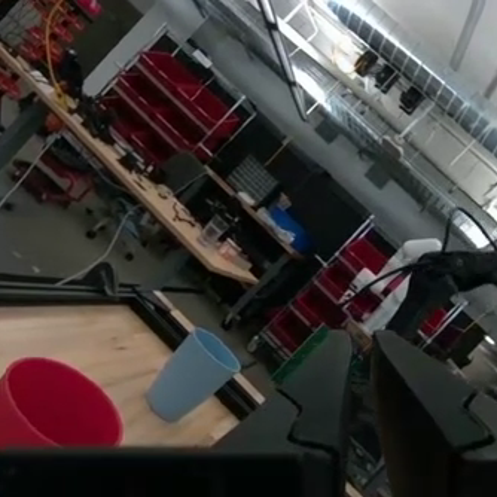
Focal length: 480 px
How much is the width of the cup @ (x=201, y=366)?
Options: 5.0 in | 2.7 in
2.7 in
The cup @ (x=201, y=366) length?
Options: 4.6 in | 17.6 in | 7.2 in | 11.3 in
4.6 in
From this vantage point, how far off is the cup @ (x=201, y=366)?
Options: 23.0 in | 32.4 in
23.0 in
